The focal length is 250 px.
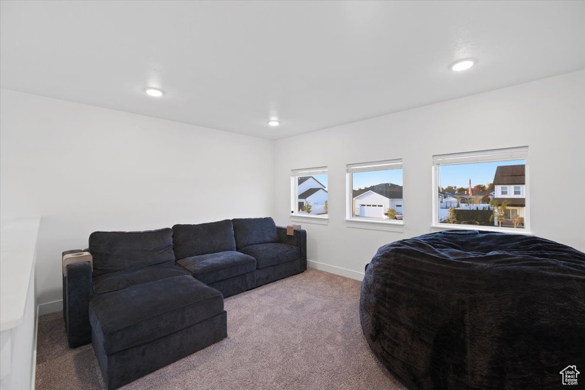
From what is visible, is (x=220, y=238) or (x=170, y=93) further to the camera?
(x=220, y=238)

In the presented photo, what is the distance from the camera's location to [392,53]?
204cm

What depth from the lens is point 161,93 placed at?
281 cm

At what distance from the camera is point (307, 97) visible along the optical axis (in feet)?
9.72

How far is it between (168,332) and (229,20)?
232cm

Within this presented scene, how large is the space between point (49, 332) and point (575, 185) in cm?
523

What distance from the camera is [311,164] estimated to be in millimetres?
4602

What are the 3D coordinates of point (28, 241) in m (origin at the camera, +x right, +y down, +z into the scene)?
(-1.66, 0.29, 1.58)

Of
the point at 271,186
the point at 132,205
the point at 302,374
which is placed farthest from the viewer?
the point at 271,186

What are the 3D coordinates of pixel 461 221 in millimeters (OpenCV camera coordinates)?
(2116, 337, 3145)

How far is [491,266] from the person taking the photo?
1.63 metres

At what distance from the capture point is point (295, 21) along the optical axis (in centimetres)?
166

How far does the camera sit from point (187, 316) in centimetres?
208

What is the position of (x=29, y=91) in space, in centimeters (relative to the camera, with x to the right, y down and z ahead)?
(-286, -112, 273)

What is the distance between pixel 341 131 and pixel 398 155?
1057 millimetres

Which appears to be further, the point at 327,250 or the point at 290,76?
the point at 327,250

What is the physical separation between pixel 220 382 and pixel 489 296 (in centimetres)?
185

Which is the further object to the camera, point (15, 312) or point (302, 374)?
point (302, 374)

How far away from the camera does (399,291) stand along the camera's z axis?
5.92 ft

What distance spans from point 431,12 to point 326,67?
2.89 feet

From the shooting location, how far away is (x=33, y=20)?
164cm

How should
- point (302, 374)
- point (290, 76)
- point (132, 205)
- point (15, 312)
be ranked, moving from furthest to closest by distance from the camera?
point (132, 205), point (290, 76), point (302, 374), point (15, 312)

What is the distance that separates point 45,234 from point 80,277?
1192 mm
